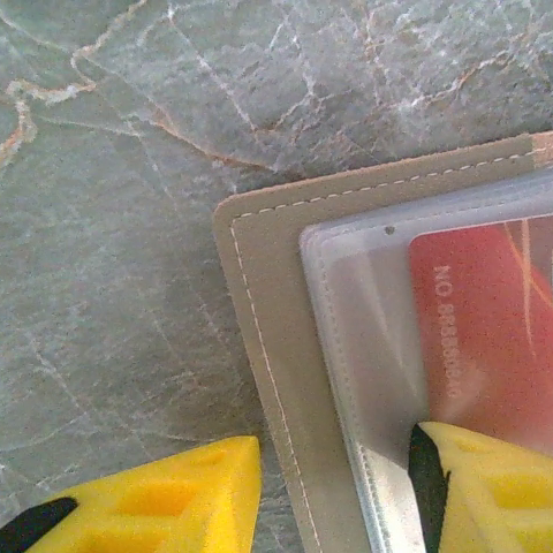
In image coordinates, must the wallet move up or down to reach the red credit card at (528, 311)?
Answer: down
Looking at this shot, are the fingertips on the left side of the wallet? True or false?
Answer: False
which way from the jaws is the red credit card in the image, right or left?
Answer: right
